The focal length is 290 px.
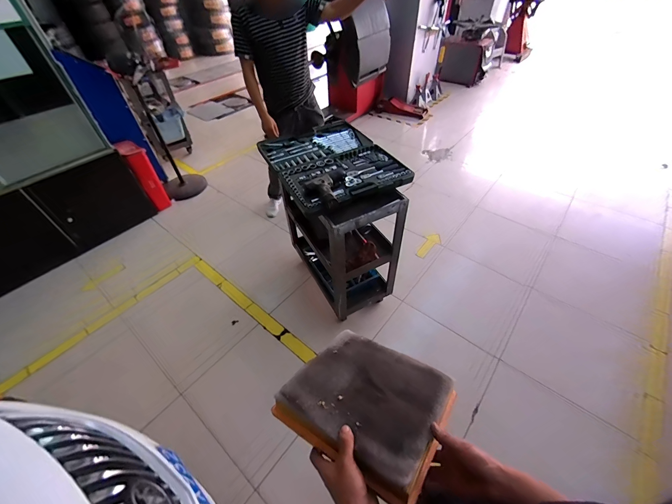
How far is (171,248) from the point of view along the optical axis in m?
2.368

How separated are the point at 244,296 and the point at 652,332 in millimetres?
2469

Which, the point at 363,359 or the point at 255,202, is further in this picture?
the point at 255,202

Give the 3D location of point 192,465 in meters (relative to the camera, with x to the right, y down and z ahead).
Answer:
(-0.650, 0.965, 1.291)

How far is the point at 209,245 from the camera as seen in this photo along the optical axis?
7.657 feet

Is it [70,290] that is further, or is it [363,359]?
[70,290]

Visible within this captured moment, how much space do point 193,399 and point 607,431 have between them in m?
2.015

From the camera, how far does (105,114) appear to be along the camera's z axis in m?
2.109

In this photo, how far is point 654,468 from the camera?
1193 millimetres

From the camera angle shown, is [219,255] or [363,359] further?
[219,255]

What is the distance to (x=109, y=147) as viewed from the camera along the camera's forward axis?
85.20 inches

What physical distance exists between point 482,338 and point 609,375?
606 millimetres

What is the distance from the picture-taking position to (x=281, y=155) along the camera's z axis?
1.468 m

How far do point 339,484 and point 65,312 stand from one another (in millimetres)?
2413

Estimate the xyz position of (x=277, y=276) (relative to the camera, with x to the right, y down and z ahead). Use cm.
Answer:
(-41.0, 16.9, 199.5)

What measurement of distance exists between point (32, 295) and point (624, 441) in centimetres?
358.1

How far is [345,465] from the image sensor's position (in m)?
0.437

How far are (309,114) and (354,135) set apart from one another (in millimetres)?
590

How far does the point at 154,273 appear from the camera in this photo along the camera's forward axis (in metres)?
2.186

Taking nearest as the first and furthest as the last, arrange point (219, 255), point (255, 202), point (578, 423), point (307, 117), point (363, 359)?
point (363, 359), point (578, 423), point (307, 117), point (219, 255), point (255, 202)

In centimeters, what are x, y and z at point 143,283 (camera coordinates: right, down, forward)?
(-143.2, 23.6, 212.6)

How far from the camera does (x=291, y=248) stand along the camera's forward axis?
2100 mm

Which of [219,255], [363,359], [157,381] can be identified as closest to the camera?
[363,359]
